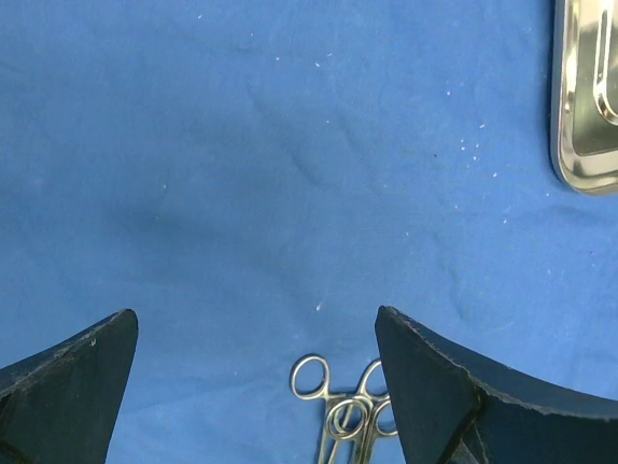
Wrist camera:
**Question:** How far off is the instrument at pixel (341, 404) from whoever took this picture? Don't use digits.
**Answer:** twenty-five centimetres

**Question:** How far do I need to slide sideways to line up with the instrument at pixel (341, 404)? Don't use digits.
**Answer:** right: five centimetres

